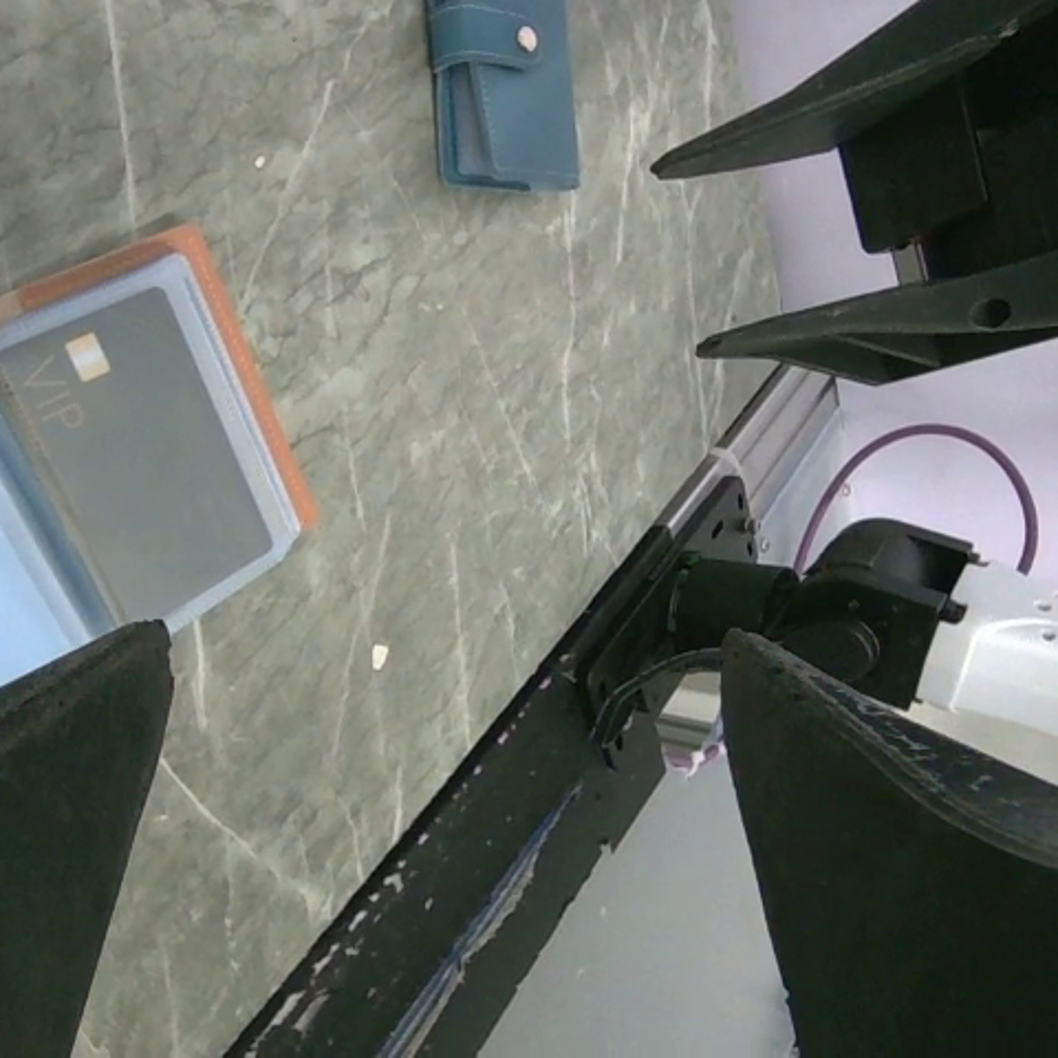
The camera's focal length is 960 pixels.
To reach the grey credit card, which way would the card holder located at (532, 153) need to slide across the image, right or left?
left
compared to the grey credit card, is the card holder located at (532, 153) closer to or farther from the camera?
farther
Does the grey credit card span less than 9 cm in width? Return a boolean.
True
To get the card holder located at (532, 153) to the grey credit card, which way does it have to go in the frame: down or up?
down
